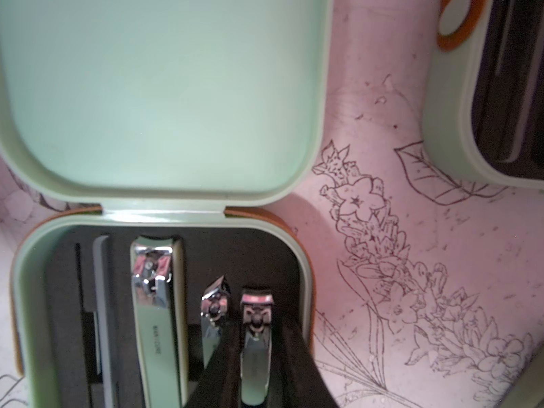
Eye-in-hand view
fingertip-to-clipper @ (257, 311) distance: 1.5cm
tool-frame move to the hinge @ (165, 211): 3.4cm to the left, 4.8cm up, 0.8cm forward
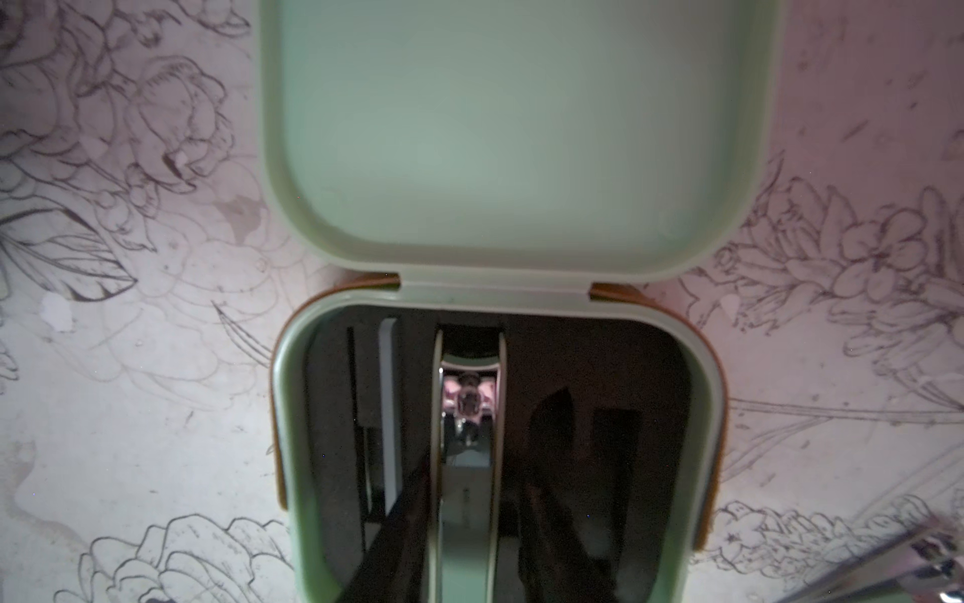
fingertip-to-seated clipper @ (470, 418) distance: 2.6cm
